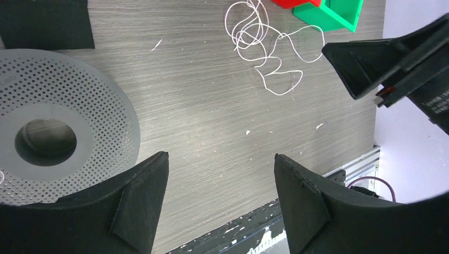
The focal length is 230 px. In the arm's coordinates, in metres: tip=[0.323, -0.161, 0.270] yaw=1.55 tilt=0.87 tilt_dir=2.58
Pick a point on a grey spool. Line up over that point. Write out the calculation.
Grey spool: pixel (55, 88)
Going straight down, the gripper lands at: (139, 117)
Gap right in the picture ≈ -0.100 m
Gap up in the picture ≈ 0.044 m
Picture right, in the arm's axes = (cos(yaw), sin(yaw)) = (cos(1.55), sin(1.55)) = (0.021, 1.000)
Picture up, in the arm's axes = (-sin(yaw), cos(yaw)) = (-1.000, 0.021)
Move = gap right * picture right + gap up * picture up = -0.100 * (0.021, 1.000) + 0.044 * (-1.000, 0.021) = (-0.046, -0.099) m
Target = tip + move = (0.323, -0.161) + (-0.046, -0.099) = (0.277, -0.260) m
Length of the move = sqrt((-0.046)^2 + (-0.099)^2) = 0.109 m
Lined up before moving (within 0.02 m)? 0.109 >= 0.02, so no
